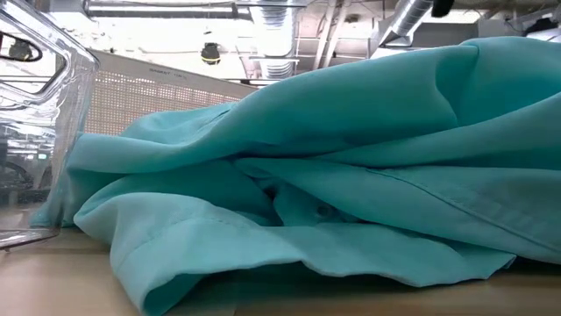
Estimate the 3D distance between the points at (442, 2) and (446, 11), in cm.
2.2
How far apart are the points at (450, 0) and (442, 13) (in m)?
0.022
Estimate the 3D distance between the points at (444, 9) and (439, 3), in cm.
1.3
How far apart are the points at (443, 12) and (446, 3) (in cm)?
1.5
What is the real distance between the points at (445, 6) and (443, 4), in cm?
0.5
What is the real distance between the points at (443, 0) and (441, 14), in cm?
2.4
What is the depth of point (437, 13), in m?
0.476
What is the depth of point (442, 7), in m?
0.466
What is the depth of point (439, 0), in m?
0.459
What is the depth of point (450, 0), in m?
0.454
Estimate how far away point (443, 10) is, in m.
0.469
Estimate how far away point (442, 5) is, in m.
0.464
